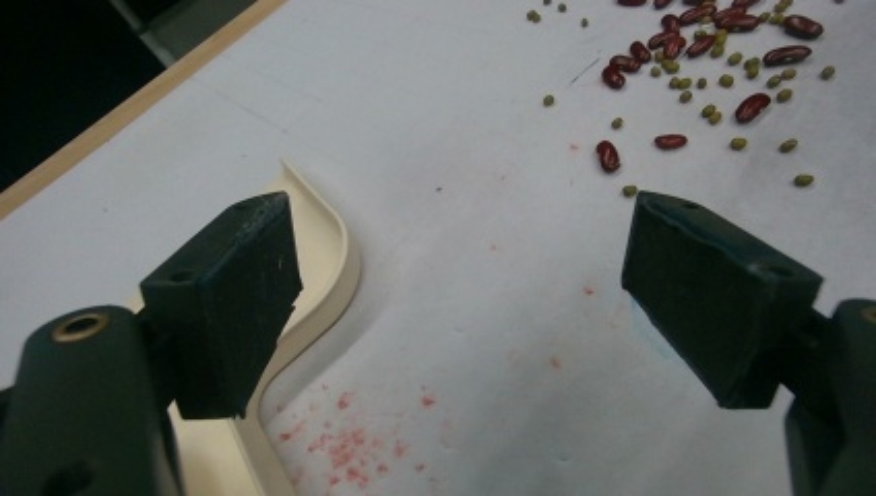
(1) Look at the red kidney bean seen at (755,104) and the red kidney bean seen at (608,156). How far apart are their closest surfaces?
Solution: about 4.8 centimetres
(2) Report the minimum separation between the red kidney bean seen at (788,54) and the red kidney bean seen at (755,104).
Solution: about 2.1 centimetres
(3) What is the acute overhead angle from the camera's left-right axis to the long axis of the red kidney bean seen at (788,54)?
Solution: about 8 degrees
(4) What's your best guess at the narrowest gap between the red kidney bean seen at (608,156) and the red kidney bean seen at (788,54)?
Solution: about 7.5 centimetres
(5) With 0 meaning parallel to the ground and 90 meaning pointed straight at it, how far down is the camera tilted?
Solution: about 52 degrees
